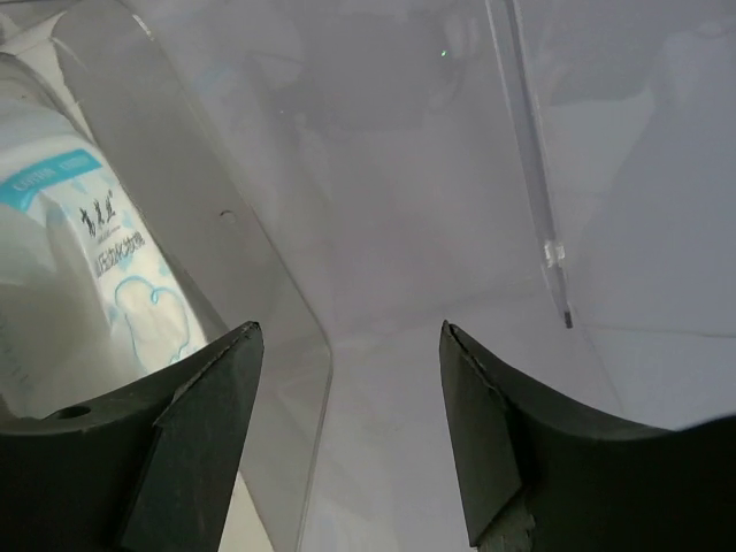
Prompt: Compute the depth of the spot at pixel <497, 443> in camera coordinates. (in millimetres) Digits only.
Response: 83

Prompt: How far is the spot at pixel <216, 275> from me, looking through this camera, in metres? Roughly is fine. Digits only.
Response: 0.28

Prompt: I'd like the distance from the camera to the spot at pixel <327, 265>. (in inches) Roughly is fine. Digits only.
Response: 12

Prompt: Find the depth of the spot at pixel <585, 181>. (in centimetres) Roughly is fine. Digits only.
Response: 29

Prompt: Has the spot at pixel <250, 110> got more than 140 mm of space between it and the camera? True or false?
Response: true

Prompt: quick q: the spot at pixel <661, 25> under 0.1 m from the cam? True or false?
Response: false

